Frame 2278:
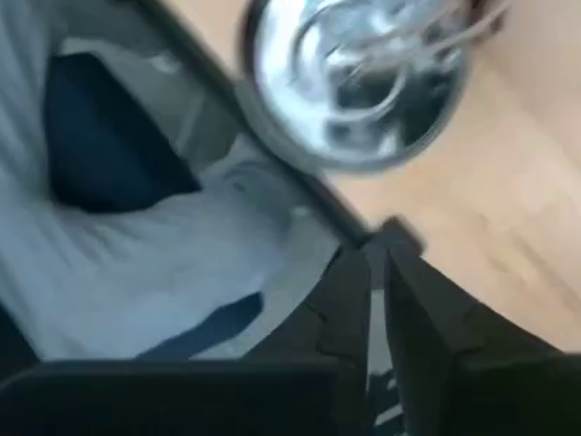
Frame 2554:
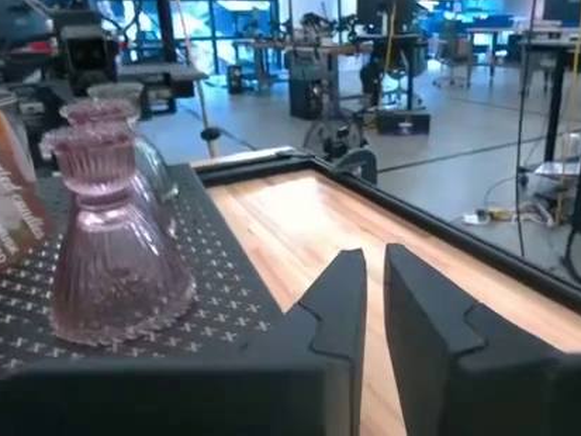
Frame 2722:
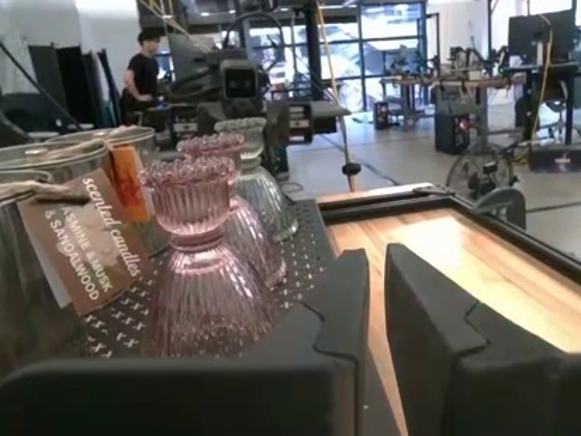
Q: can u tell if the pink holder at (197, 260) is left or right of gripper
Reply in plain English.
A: I'd say left.
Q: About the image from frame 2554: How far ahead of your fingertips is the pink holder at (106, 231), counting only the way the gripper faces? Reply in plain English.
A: 3.7 inches ahead.
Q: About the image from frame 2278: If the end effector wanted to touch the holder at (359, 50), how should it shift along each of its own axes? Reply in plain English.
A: The move is 0.1 inches to the left, 1.8 inches up and 2.0 inches forward.
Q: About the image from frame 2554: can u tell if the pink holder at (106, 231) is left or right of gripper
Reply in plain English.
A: For the pink holder at (106, 231), it's left.
